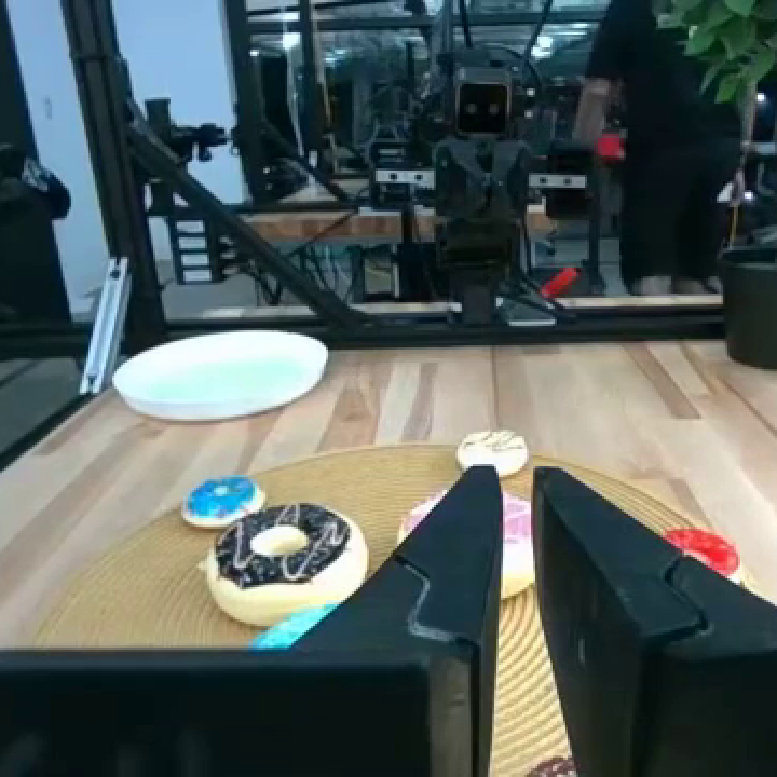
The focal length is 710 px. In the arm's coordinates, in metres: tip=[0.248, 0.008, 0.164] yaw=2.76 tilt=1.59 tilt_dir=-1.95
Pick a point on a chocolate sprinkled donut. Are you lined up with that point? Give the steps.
Chocolate sprinkled donut: pixel (255, 570)
Going straight down, the gripper lands: below the image
Gap right in the image ≈ -0.117 m
Gap up in the image ≈ 0.186 m
Image right, in the arm's axes = (cos(yaw), sin(yaw)) = (cos(2.76), sin(2.76)) = (-0.928, 0.372)
Image up, in the arm's axes = (-sin(yaw), cos(yaw)) = (-0.372, -0.928)
Move = gap right × image right + gap up × image up = -0.117 × (-0.928, 0.372) + 0.186 × (-0.372, -0.928) = (0.039, -0.216) m
New position = tip + move = (0.248, 0.008) + (0.039, -0.216) = (0.287, -0.208) m
Length of the move = √(0.039² + (-0.216)²) = 0.219 m
Lined up (within 0.02 m)? 0.219 ≥ 0.02, so no
